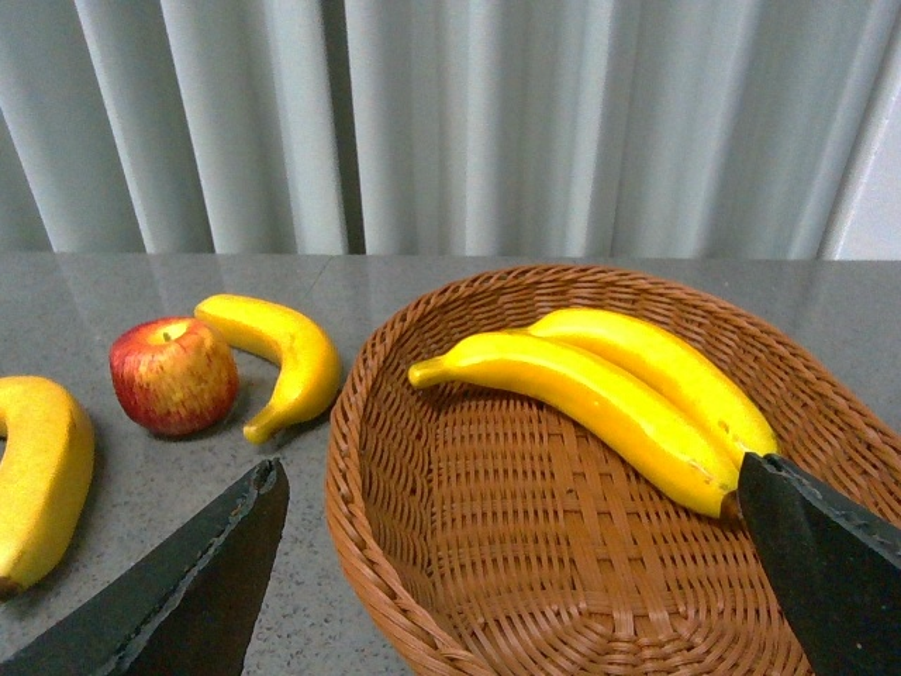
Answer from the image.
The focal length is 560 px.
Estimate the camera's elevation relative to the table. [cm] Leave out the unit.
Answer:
23.0
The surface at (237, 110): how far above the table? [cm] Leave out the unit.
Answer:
15.0
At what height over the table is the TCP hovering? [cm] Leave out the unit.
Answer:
16.1
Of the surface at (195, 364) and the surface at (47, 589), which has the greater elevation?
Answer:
surface at (195, 364)
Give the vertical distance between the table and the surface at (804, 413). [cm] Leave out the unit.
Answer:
4.6
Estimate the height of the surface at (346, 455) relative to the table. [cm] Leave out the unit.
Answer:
6.7
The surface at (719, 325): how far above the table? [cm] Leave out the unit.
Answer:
5.7
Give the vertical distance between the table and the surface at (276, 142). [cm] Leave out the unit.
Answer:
11.5
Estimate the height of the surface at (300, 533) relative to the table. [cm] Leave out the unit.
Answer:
0.0
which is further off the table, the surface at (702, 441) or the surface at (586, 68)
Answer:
surface at (586, 68)
